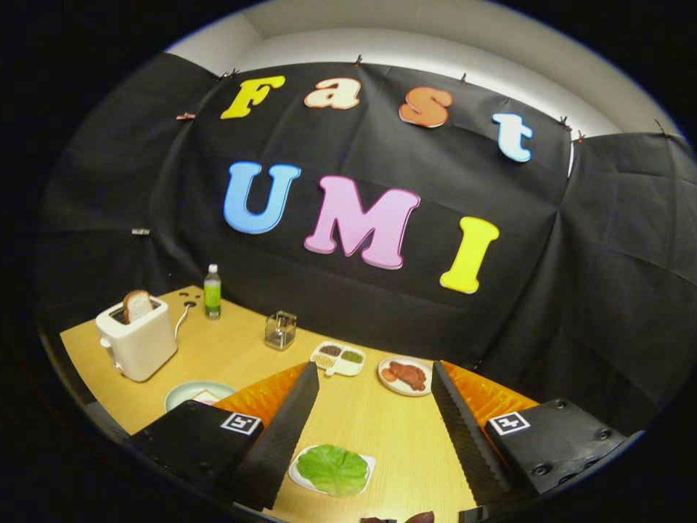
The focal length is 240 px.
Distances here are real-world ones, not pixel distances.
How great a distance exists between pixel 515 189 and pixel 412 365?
2.598ft

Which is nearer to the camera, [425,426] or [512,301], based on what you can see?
[425,426]

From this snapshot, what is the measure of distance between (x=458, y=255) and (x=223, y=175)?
3.252ft

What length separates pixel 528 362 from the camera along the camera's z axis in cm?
65.3

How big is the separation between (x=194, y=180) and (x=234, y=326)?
760 millimetres

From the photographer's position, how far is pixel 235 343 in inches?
24.69

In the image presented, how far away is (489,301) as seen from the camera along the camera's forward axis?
76.0 centimetres

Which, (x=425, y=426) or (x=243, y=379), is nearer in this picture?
(x=425, y=426)

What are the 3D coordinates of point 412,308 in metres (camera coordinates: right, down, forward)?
(0.224, 0.190, 0.801)

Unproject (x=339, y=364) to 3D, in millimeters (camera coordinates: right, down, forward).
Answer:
(-34, 330, 615)

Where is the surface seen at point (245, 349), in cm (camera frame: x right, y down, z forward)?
(-31.3, 29.0, 61.4)

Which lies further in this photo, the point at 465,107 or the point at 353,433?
the point at 465,107

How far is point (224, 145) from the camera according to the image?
2.707 ft

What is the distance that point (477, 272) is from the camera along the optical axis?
2.471 ft

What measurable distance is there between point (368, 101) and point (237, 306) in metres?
1.045

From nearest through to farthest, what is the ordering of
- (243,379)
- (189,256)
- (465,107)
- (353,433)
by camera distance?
1. (353,433)
2. (243,379)
3. (465,107)
4. (189,256)

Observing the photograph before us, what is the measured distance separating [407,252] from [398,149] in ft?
1.370

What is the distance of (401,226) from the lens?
76.6 cm

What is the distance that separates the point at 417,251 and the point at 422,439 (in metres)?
0.643

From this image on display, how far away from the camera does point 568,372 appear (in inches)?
17.27

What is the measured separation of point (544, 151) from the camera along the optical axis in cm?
62.5

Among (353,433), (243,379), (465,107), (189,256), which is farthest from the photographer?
(189,256)

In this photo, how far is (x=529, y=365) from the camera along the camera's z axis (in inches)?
25.19
